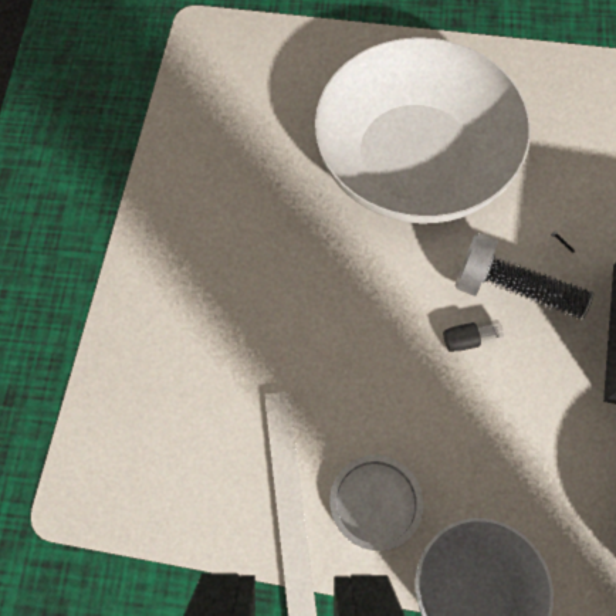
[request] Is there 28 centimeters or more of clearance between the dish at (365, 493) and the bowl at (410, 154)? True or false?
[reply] False
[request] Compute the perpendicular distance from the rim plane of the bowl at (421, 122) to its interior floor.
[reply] 3 centimeters
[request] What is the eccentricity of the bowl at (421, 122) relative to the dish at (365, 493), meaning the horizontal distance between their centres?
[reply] 24 centimeters
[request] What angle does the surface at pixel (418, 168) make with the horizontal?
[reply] 0 deg
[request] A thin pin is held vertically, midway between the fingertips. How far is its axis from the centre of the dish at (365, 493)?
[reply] 7 centimeters
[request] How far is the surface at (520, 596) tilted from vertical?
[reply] 13 deg
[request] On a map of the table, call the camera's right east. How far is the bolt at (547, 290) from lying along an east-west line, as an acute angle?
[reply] 24 deg
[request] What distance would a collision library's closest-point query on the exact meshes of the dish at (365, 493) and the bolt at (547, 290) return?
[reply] 11 centimeters
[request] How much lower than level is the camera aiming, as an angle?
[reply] 69 deg
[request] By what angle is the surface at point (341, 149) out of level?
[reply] 35 deg
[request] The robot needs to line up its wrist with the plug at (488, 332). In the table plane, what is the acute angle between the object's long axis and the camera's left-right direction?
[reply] 12 deg
